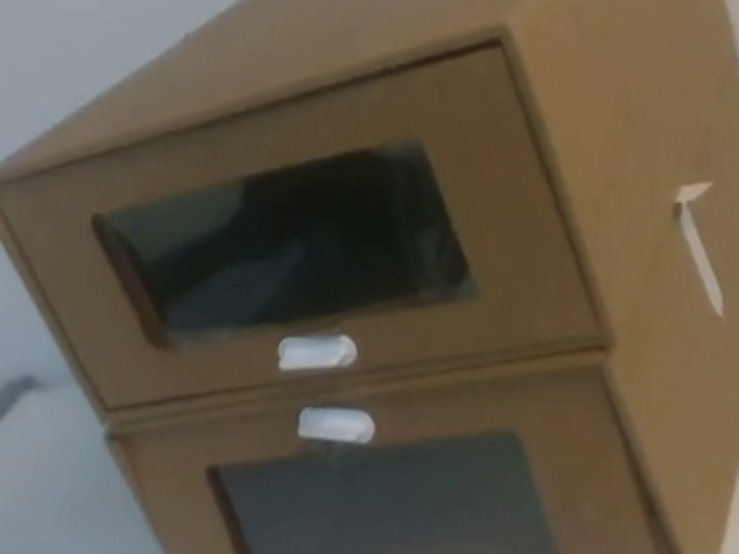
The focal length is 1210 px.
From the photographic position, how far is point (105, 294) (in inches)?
22.62

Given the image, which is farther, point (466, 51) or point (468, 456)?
point (468, 456)

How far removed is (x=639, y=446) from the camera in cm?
49.3

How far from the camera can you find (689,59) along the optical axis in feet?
2.120

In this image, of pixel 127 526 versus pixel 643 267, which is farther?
pixel 127 526

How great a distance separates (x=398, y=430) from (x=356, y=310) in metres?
0.059

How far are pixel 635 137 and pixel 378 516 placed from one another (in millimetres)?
215

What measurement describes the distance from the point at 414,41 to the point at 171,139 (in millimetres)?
122

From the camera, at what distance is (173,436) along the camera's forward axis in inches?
23.78

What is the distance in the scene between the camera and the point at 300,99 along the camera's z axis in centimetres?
48.1

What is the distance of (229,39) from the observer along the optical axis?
2.137ft

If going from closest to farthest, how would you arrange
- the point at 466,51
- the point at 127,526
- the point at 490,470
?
the point at 466,51
the point at 490,470
the point at 127,526

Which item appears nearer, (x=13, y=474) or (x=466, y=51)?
(x=466, y=51)

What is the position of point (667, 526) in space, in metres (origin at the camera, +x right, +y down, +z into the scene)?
(0.125, 0.105, 0.508)

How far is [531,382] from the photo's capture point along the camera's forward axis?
0.500m

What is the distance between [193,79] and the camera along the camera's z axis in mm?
573

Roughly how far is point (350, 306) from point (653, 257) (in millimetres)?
137

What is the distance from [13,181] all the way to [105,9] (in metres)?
0.378

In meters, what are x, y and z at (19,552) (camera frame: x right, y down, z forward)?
(-0.241, 0.191, 0.855)

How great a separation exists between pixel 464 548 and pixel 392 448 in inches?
2.38

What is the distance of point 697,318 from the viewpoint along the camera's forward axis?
59.0 centimetres

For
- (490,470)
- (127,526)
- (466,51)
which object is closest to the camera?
(466,51)

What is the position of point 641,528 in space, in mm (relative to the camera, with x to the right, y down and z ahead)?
(114, 106, 511)
